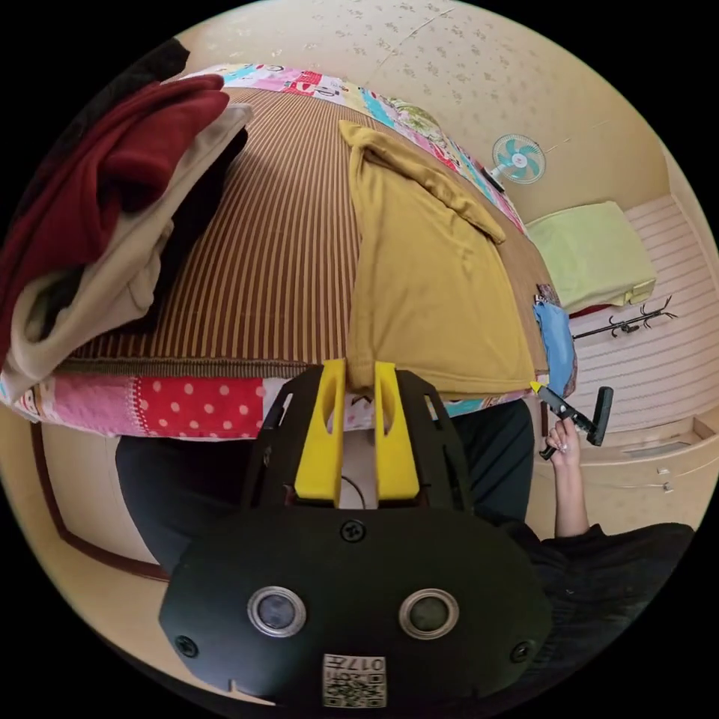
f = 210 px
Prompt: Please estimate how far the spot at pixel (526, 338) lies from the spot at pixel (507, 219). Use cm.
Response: ~73.4 cm

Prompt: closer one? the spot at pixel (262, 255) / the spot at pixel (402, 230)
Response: the spot at pixel (262, 255)

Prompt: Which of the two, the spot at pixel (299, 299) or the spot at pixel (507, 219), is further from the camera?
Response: the spot at pixel (507, 219)

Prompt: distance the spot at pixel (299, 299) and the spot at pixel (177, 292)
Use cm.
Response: ~10.6 cm

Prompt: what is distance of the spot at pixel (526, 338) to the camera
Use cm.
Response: ~45.7 cm

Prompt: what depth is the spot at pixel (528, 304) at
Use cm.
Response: ~53.8 cm

